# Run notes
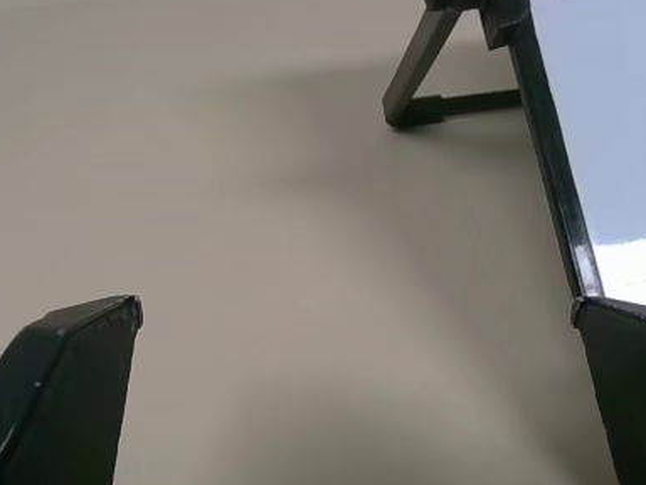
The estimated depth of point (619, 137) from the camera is 15 cm.
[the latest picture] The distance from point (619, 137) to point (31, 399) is 14 cm.
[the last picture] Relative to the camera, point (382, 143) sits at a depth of 26 cm.
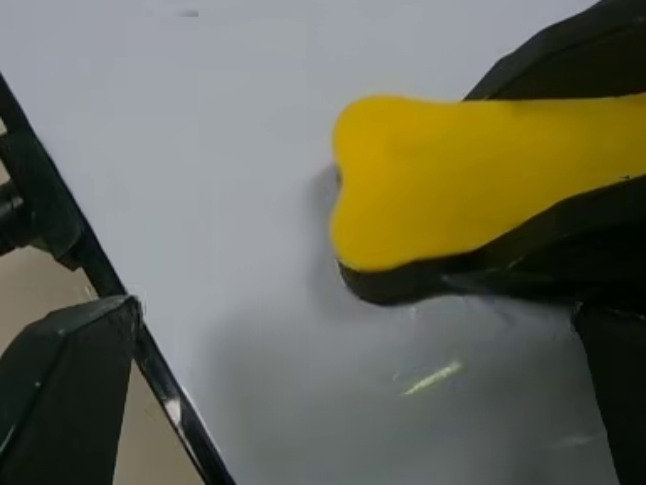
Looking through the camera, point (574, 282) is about 10 cm away.
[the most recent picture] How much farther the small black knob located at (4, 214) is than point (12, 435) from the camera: 6 cm.
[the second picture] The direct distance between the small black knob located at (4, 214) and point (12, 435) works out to 7 cm.
